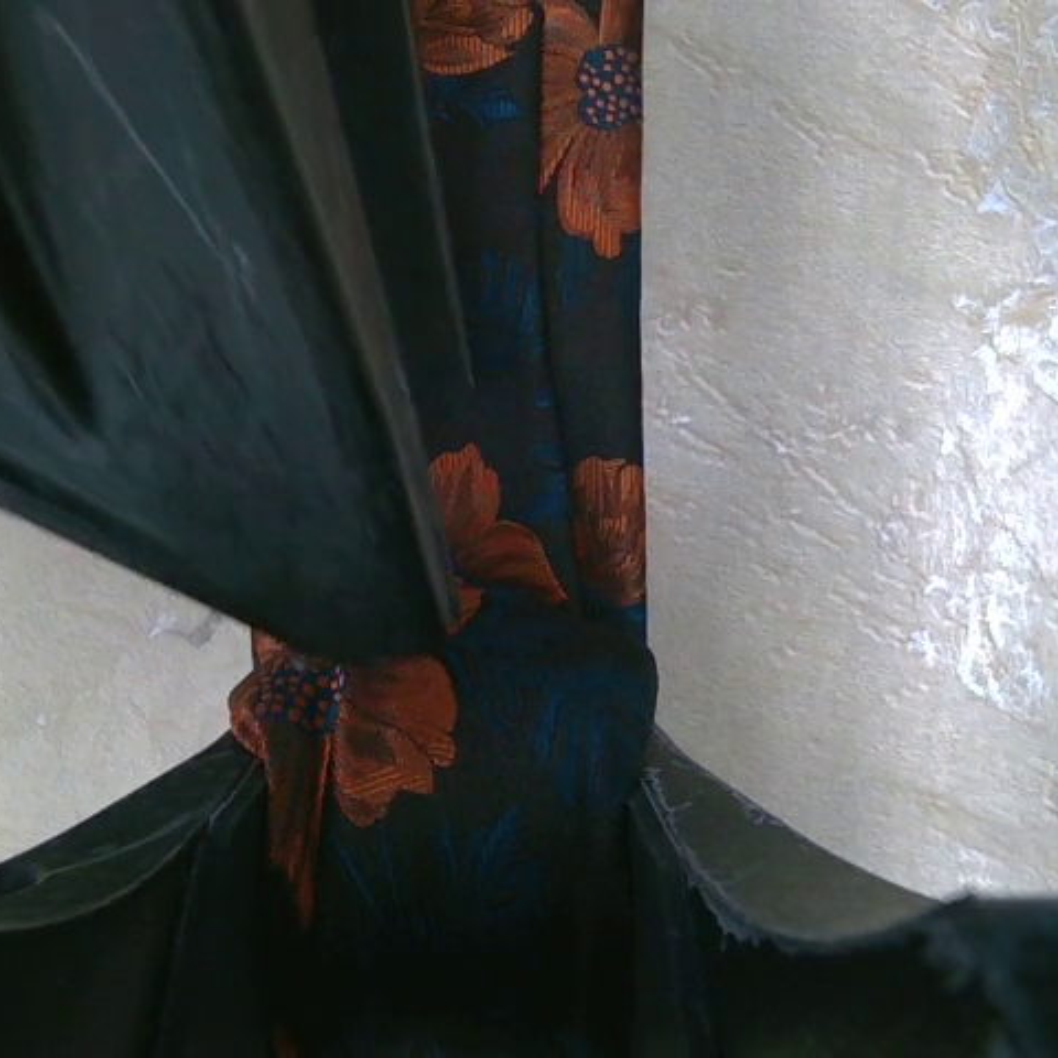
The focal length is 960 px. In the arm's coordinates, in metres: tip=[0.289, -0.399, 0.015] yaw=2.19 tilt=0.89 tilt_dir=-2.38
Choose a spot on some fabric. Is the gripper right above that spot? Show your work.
Fabric: pixel (448, 759)
Spot straight below the gripper: (463, 689)
Offset right in the picture ≈ 0.007 m
Offset up in the picture ≈ -0.002 m
Picture right, in the arm's axes = (cos(yaw), sin(yaw)) = (cos(2.19), sin(2.19)) = (-0.580, 0.814)
Picture up, in the arm's axes = (-sin(yaw), cos(yaw)) = (-0.814, -0.580)
Move = offset right × picture right + offset up × picture up = 0.007 × (-0.580, 0.814) + (-0.002) × (-0.814, -0.580) = (-0.002, 0.007) m
New position = tip + move = (0.289, -0.399) + (-0.002, 0.007) = (0.287, -0.392) m
Length of the move = √((-0.002)² + 0.007²) = 0.007 m
Lined up (within 0.02 m)? 0.007 < 0.02, so yes
